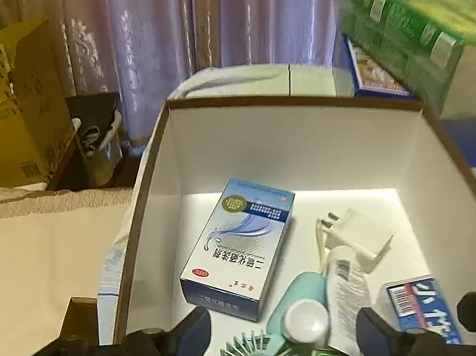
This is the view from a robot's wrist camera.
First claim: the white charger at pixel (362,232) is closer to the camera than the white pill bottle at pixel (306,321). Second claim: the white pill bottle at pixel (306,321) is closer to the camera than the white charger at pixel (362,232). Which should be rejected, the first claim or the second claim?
the first claim
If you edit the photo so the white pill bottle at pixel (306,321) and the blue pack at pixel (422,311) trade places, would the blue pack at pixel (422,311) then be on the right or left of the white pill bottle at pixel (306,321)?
left
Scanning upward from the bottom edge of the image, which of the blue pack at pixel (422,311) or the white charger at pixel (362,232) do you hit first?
the blue pack
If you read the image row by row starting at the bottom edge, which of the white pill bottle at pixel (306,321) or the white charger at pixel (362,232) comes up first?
the white pill bottle
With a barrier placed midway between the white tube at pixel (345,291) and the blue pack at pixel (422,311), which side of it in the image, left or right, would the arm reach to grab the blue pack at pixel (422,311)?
right
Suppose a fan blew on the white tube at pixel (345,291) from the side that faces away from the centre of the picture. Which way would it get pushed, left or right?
left
